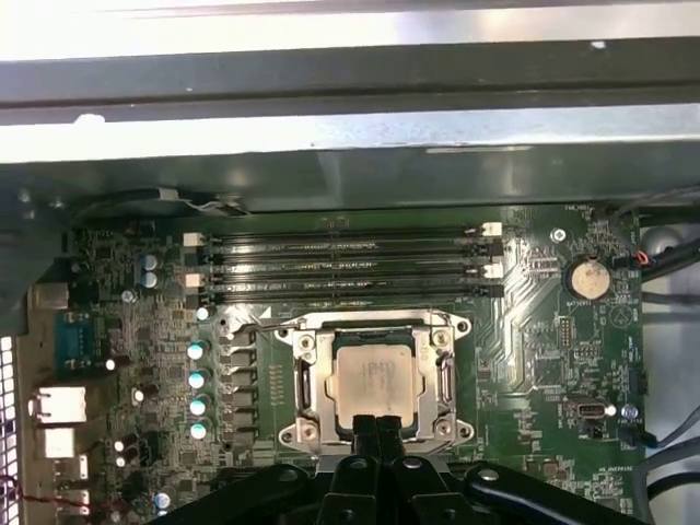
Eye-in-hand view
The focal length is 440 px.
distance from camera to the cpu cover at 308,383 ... 22.4 centimeters
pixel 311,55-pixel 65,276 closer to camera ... pixel 311,55
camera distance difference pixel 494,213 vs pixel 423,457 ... 11.0 centimeters
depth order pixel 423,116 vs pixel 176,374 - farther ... pixel 176,374
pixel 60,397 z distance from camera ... 20.1 centimeters
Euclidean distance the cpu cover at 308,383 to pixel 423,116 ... 17.2 centimeters
